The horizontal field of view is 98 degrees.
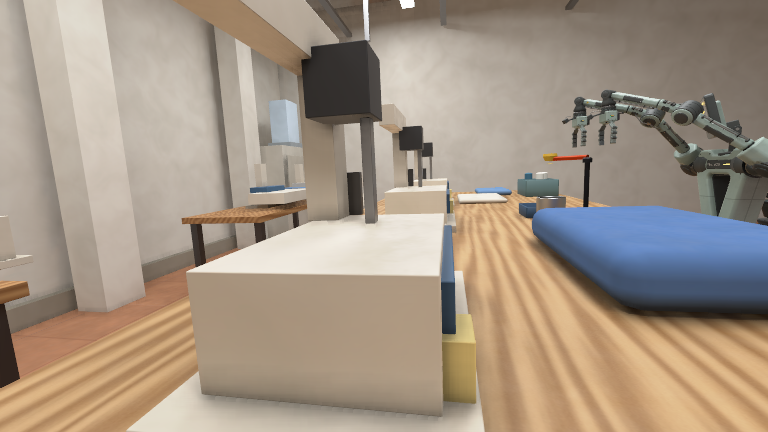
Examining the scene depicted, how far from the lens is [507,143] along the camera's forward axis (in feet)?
19.544

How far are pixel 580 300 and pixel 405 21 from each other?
6433 mm

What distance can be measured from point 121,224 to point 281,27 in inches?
127.39

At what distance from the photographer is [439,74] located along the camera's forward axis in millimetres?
6005

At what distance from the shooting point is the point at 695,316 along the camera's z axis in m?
0.593

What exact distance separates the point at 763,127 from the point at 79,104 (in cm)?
869.9

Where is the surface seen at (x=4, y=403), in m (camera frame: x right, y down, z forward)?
(-0.500, 0.247, 0.441)

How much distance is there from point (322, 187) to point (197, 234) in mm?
2505

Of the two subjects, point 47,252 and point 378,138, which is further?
point 378,138

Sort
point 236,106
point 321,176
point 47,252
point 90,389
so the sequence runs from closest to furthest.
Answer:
point 90,389
point 321,176
point 47,252
point 236,106

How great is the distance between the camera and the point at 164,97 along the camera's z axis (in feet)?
12.821

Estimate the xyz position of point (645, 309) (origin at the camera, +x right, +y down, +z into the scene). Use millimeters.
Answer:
(474, 169, 607)

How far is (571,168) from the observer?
229.21 inches

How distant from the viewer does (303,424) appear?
34.0 centimetres

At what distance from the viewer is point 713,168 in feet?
5.053

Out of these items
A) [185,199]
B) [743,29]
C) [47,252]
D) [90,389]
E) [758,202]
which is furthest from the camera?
[743,29]

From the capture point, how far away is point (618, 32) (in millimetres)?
5409

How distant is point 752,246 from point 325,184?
78.7 centimetres

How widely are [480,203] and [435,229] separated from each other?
2.035m

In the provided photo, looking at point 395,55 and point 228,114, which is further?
point 395,55

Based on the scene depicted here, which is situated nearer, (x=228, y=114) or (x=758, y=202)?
(x=758, y=202)

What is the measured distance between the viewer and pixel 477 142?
6049 mm

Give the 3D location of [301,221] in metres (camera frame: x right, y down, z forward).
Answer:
(-1.383, 0.092, 5.621)
